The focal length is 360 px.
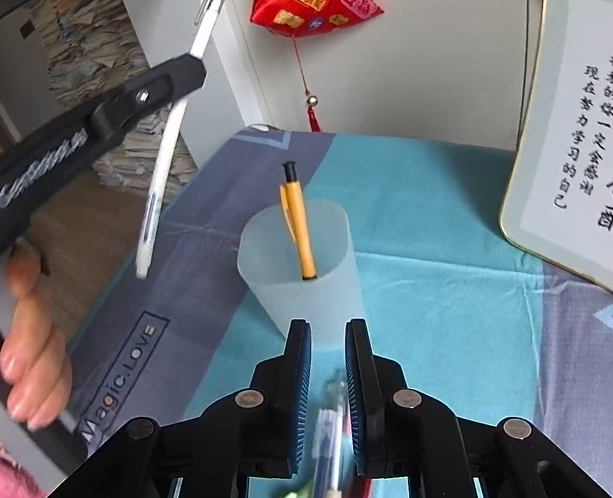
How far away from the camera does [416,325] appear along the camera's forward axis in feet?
0.861

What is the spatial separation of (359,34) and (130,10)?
516 mm

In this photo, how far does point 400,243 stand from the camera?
0.316 metres

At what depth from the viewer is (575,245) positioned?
236mm

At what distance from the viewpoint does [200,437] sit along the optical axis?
0.067m

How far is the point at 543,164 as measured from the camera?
237 mm

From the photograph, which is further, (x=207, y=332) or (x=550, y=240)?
(x=207, y=332)

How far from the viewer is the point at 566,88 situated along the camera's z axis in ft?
0.660

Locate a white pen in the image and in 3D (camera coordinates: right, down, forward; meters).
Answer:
(170, 130), at (-0.063, -0.053, 0.149)

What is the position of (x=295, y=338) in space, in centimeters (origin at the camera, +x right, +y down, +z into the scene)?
(-0.4, 2.8, 10.9)

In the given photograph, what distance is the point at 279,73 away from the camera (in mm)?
663

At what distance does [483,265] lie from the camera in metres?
0.277

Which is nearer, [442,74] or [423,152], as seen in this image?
[423,152]

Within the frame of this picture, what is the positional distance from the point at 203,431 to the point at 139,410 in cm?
25.2

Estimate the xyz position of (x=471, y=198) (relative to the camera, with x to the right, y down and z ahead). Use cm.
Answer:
(16.4, -4.9, 33.0)

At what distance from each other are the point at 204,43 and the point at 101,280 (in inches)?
50.40

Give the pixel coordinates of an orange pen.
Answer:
(298, 229)

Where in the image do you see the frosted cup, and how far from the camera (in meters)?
(309, 308), 0.216 meters

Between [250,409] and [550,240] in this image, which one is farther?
[550,240]

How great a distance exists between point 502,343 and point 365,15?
495 mm
